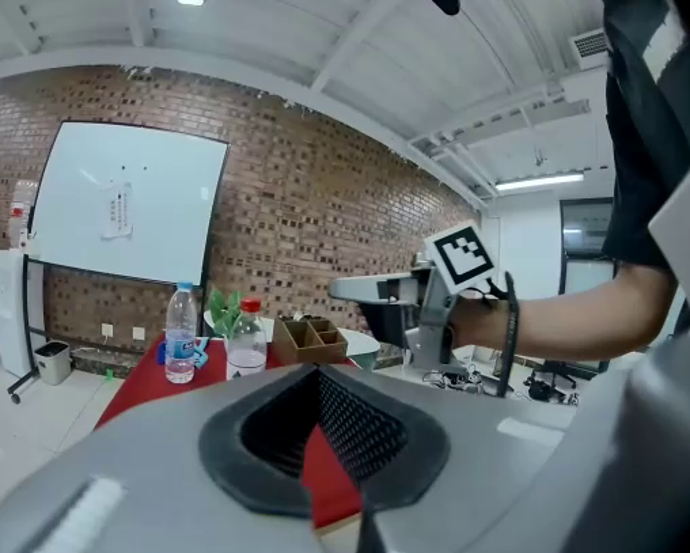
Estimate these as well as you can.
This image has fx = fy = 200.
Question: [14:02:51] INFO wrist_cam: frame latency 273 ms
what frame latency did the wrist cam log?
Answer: the wrist cam logged a frame latency of 273 ms.

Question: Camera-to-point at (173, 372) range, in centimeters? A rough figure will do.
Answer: 33 cm

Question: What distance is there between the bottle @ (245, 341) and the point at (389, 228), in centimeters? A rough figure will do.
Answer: 208 cm

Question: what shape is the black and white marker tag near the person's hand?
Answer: square

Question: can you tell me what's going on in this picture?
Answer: it's a wide-angle view over a gripper in a room with a brick wall and a whiteboard, with bottles, a plant and a brown divided box on a red-covered table, and a person's arm holding a device with a marker tag on the right.

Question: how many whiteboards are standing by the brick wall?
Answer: just one

